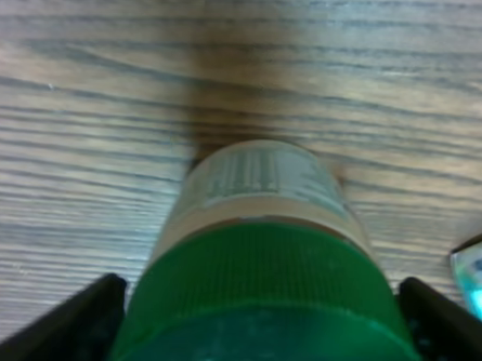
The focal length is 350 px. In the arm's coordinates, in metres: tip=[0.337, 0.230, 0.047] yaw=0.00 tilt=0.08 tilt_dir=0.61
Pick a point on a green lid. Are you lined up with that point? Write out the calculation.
Green lid: at (263, 292)
Going straight down, the gripper lands at: (263, 202)
Gap right in the image: about -0.002 m
Gap up in the image: about 0.023 m (as if seen from straight overhead; perspective puts the point's pixel below the landing spot)
Image right, in the arm's axes = (cos(yaw), sin(yaw)) = (cos(0.00), sin(0.00)) = (1.000, 0.000)
Image up, in the arm's axes = (-sin(yaw), cos(yaw)) = (0.000, 1.000)
Move = gap right * image right + gap up * image up = -0.002 * (1.000, 0.000) + 0.023 * (0.000, 1.000) = (-0.002, 0.023) m
Goal = tip + move = (0.337, 0.230) + (-0.002, 0.023) = (0.335, 0.253) m
Distance to move = sqrt((-0.002)^2 + 0.023^2) = 0.023 m
Lined up (within 0.02 m)? 0.023 >= 0.02, so no
